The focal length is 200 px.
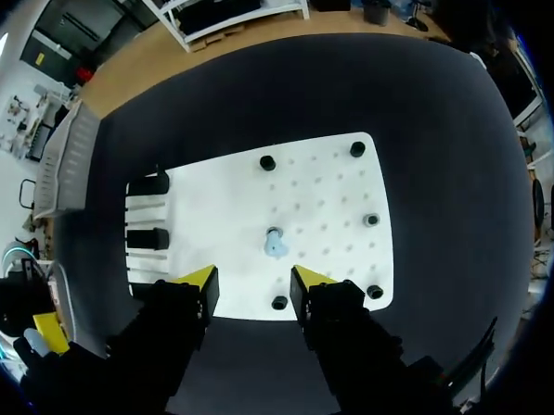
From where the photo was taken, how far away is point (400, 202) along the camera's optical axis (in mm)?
153

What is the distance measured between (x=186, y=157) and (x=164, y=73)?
6.068 feet

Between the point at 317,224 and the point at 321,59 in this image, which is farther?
the point at 321,59

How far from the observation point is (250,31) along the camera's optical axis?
1168mm

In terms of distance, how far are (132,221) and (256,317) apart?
7.47 inches

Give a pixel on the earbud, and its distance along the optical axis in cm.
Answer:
(275, 245), 16.0 cm

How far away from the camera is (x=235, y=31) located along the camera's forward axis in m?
1.167

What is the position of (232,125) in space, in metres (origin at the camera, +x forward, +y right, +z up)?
(0.195, -0.047, 0.089)

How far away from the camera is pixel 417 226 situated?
5.79 inches

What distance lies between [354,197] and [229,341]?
18.7cm

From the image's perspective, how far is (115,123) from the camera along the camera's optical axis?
25.5 centimetres

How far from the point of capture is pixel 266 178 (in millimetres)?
175

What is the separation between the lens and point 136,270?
0.192 meters

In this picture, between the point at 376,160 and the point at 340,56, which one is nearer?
the point at 376,160

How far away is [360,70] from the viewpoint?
0.175m

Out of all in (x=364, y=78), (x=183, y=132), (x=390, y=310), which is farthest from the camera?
(x=183, y=132)

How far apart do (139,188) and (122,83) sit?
8.530 ft

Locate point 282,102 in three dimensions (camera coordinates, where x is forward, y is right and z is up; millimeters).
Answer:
(187, 7, 111)
